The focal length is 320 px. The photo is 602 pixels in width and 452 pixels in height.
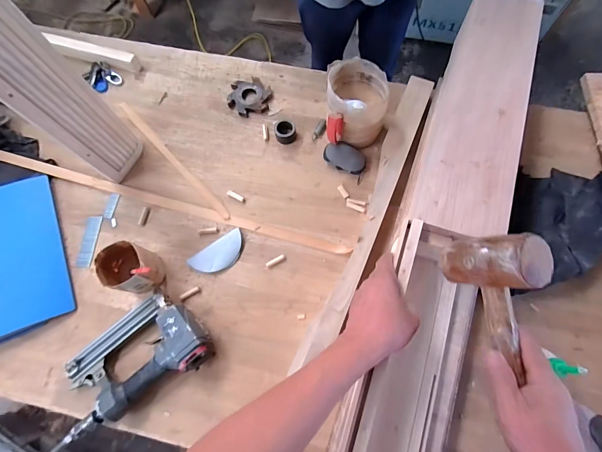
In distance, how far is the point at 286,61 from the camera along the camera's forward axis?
170.9cm

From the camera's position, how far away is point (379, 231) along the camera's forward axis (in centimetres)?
60.0

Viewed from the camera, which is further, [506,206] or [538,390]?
[506,206]

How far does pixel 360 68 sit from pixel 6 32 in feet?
1.767

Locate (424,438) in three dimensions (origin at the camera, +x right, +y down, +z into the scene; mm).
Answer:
(178, 303, 453)

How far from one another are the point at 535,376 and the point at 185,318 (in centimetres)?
50.1

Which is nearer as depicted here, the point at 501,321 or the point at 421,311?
the point at 501,321

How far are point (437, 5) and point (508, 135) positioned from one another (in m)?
1.238

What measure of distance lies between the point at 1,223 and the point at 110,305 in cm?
29.0

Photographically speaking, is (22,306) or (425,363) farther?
(22,306)

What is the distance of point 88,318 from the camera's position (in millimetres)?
620

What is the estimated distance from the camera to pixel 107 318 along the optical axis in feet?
2.048

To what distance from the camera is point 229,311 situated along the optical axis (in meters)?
0.610

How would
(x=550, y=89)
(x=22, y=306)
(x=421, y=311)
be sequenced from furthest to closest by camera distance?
(x=550, y=89) → (x=22, y=306) → (x=421, y=311)

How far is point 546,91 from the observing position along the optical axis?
1.490 m

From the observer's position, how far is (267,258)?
63.9 centimetres

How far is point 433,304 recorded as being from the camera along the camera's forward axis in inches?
19.88

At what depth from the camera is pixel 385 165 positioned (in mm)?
642

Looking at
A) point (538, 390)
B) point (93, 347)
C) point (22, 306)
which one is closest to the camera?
point (538, 390)

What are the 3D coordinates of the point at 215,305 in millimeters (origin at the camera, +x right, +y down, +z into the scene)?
(-160, 150, 616)

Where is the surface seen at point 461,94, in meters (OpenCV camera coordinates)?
(0.264, -0.215, 0.513)

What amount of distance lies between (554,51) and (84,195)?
6.547 feet

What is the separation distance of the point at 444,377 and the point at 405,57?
163.4 centimetres
